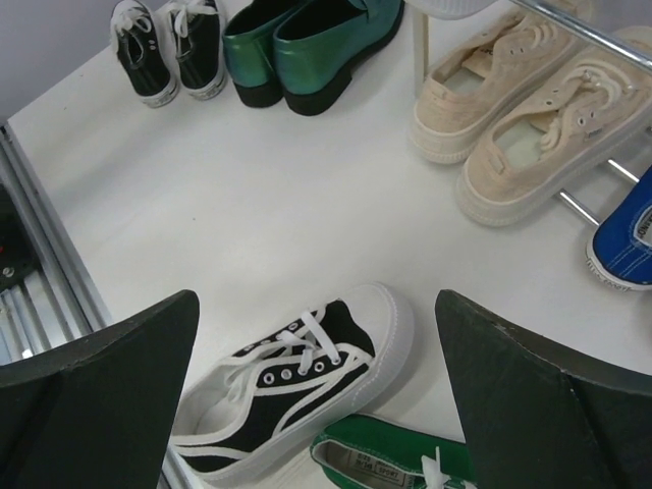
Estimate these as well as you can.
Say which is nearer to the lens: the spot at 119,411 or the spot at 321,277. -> the spot at 119,411
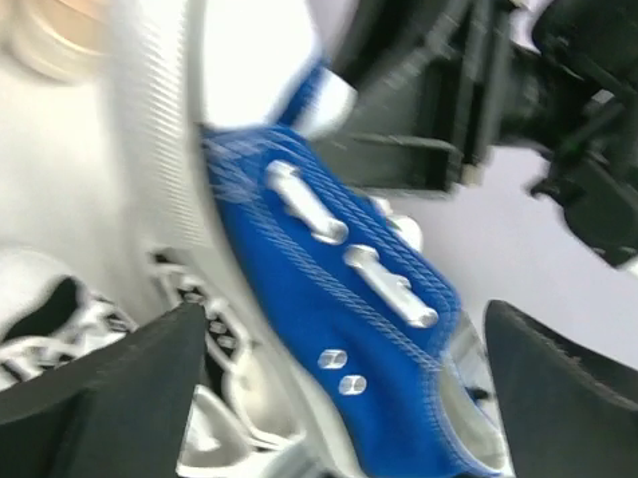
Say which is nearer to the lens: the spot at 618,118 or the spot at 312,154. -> the spot at 312,154
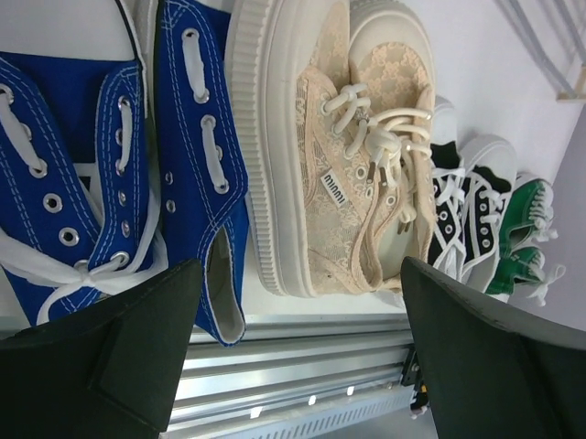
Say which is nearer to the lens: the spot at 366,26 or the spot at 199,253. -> the spot at 199,253
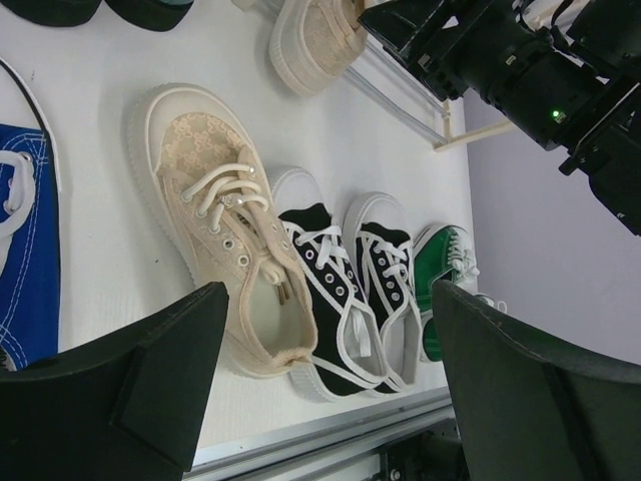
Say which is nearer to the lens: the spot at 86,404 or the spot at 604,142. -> the spot at 86,404
